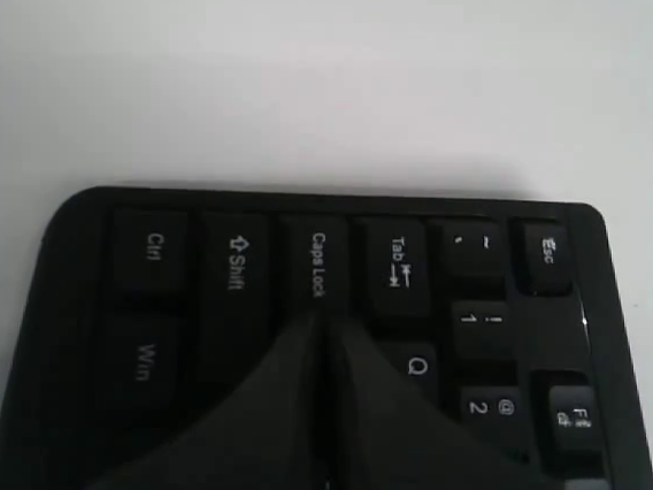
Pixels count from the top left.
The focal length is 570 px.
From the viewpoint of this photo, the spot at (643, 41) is 19.3 centimetres away.
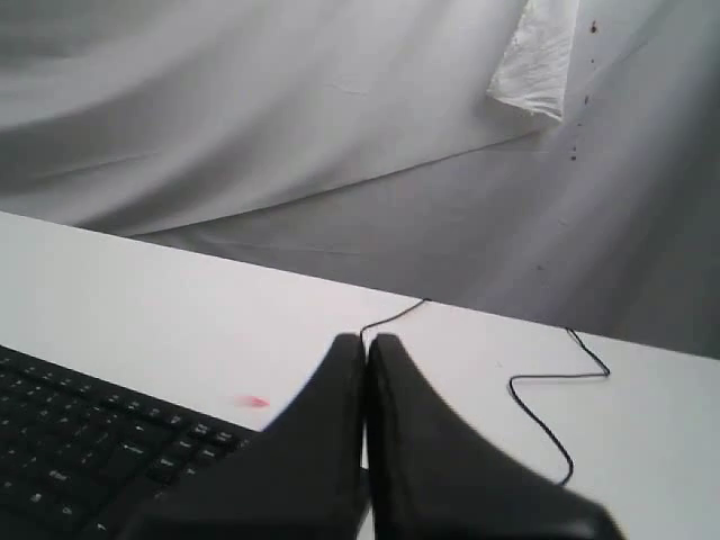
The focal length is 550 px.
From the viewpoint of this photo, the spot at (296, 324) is 63.1 centimetres away.
